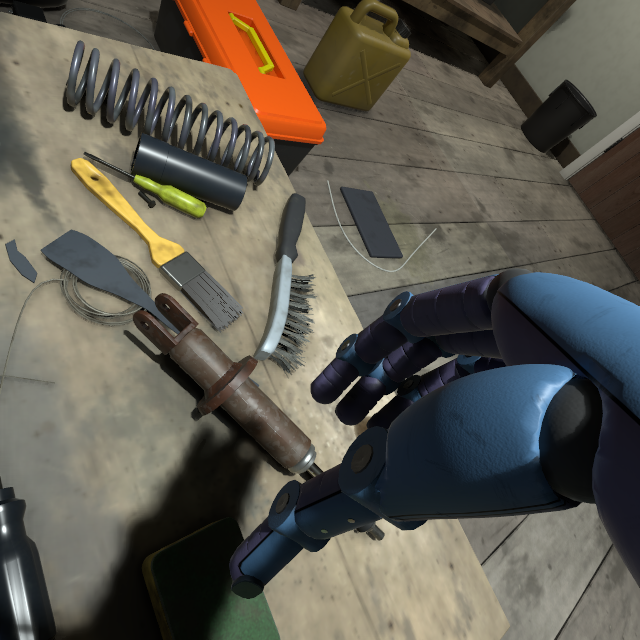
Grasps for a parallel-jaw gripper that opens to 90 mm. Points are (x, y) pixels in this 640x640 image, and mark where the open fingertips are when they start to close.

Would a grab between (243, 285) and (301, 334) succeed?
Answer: No

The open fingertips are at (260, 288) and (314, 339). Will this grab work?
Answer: Yes

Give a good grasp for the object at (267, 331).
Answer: [[266, 265], [293, 278]]

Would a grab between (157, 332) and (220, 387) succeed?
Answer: No

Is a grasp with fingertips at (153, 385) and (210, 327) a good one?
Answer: Yes

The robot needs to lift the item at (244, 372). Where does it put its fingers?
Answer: [[171, 395], [216, 341]]

